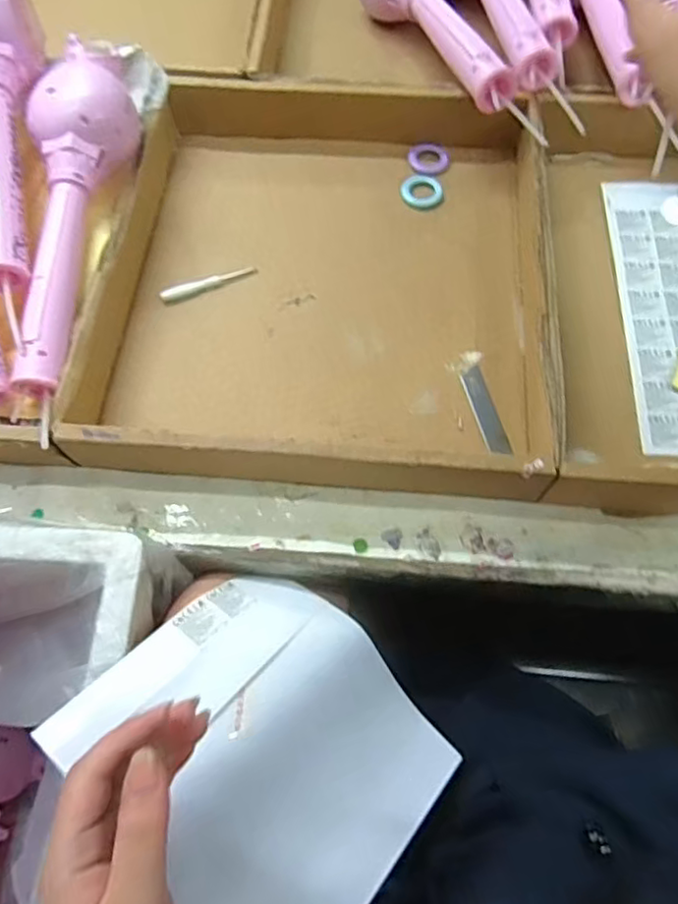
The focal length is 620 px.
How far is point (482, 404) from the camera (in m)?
0.482
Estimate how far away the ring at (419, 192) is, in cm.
57.6
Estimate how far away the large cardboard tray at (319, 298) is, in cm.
51.6
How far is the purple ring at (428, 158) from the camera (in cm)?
59.4
